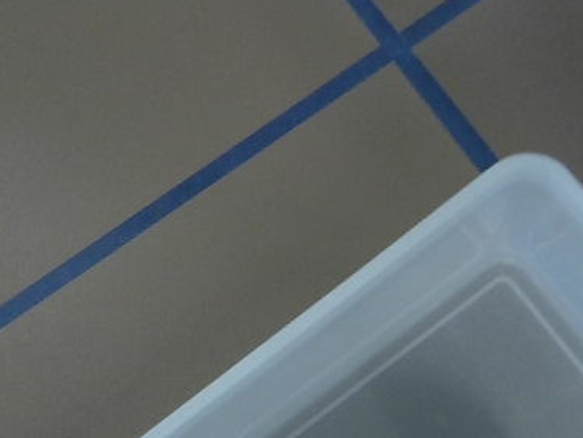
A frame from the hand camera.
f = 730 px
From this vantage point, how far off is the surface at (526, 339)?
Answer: 33.1 centimeters
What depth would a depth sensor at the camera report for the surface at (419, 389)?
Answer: 33.4 centimeters
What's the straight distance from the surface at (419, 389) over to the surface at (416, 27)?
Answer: 17.9 centimeters
